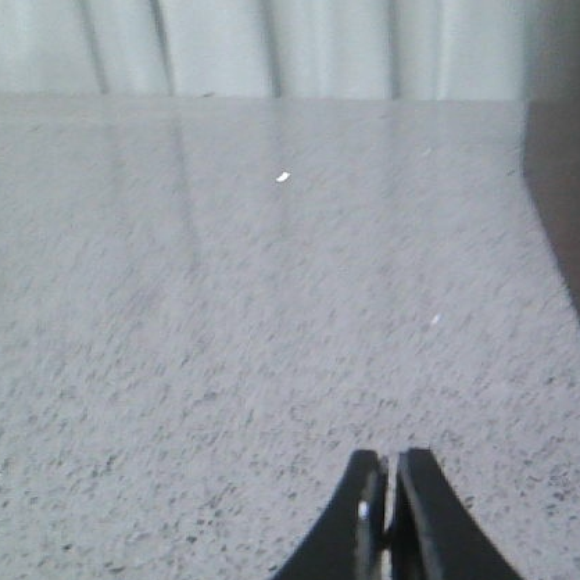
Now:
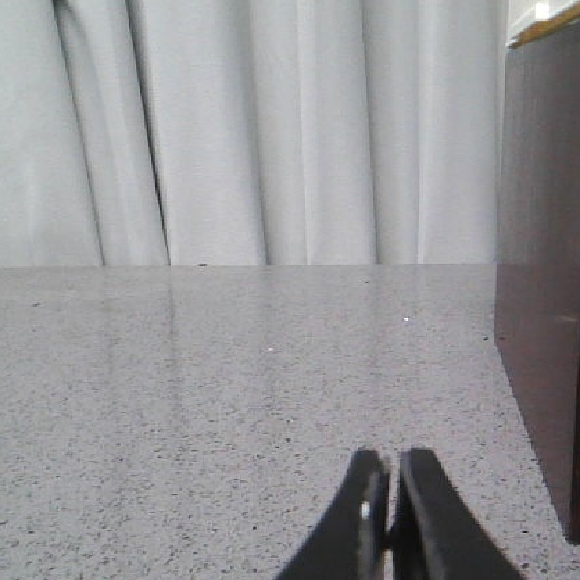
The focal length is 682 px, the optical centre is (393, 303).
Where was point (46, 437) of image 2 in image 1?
[52, 251]
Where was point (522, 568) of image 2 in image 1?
[548, 382]
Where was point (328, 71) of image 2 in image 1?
out of view
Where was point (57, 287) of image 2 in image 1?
[56, 113]
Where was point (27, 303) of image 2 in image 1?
[25, 126]
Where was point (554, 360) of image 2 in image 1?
out of view
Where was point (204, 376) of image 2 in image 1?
[214, 200]
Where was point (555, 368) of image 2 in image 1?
out of view
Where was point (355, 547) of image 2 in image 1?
on the gripper
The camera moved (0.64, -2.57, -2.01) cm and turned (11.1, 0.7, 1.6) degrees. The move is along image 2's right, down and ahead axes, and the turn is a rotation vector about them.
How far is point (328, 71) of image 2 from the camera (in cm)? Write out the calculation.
In image 1: out of view, so can't triangulate
Depth by eye ≈ 67.7 cm
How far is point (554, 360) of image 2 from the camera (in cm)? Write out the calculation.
In image 1: out of view, so can't triangulate
Depth by eye ≈ 30.4 cm
